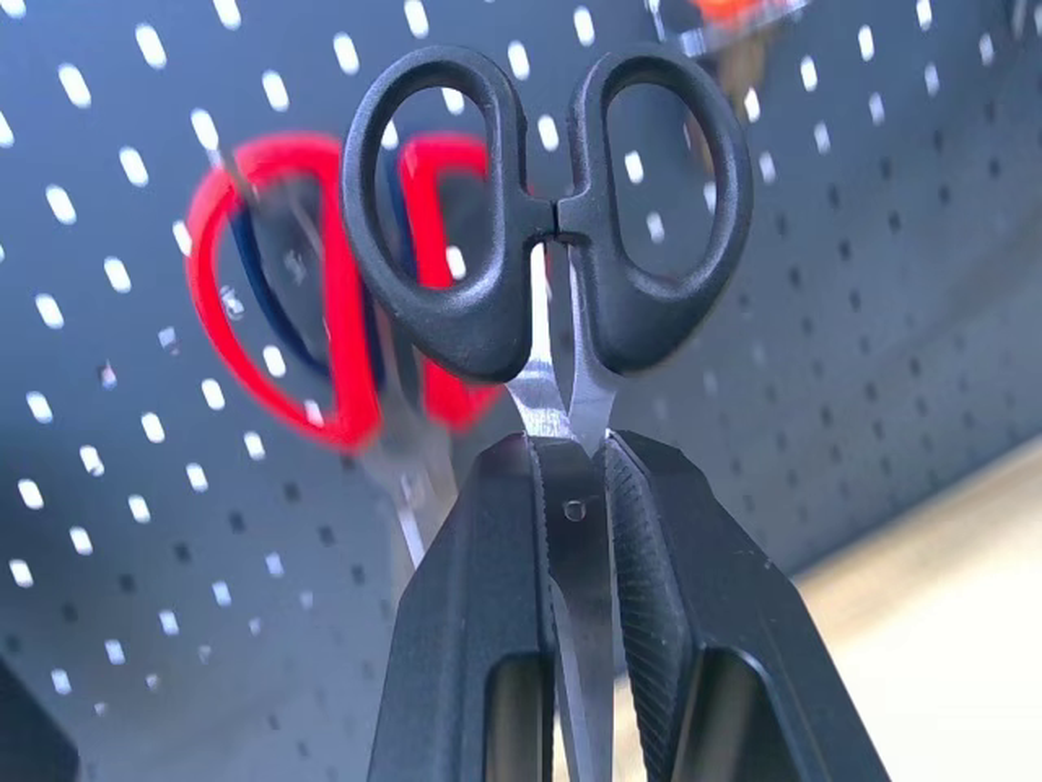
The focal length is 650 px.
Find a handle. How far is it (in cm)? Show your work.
Position in the image: (642, 313)
Opposite edges: (654, 46), (654, 364)
Size in pixels = 364 - 46 = 318 px
Real size: about 4.6 cm
Distance from the camera = focal length * real size / size in pixels = 650 * 4.6 / 318 = 9.4 cm
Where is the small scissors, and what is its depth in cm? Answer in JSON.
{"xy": [518, 557], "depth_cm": 6.8}
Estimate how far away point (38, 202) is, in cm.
17.4
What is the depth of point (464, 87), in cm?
9.1
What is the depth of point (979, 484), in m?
0.32
